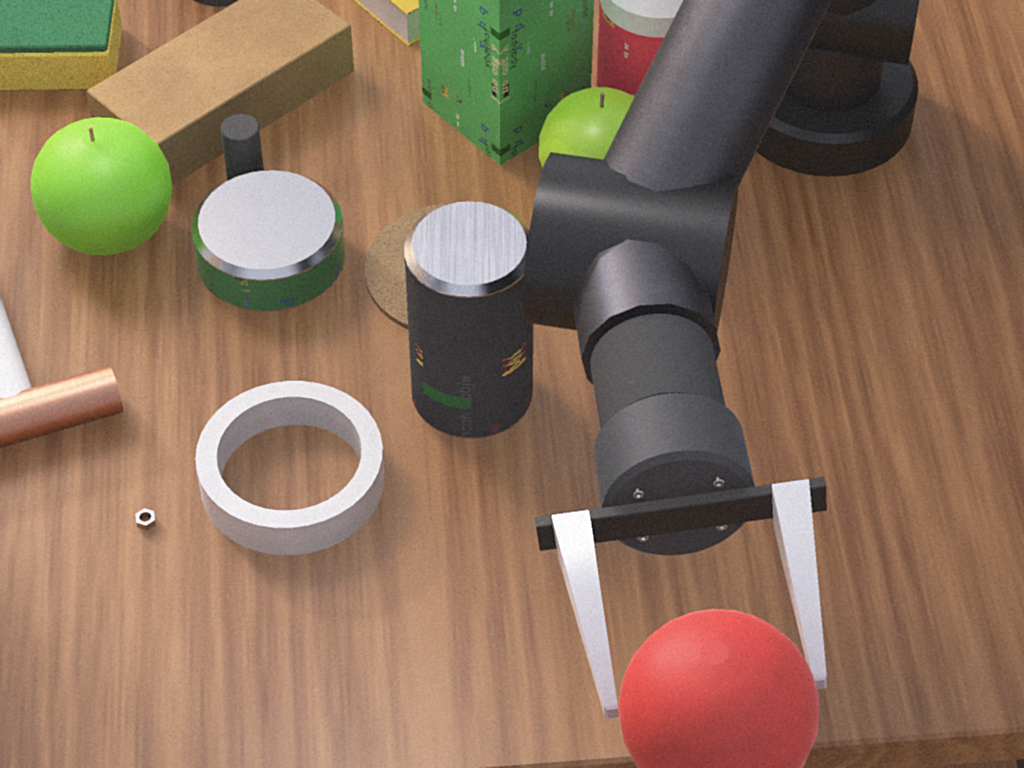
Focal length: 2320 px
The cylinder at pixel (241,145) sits 1.33 metres from the camera.
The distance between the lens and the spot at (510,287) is 1.16 metres.
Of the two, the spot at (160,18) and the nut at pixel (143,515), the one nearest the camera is the nut at pixel (143,515).
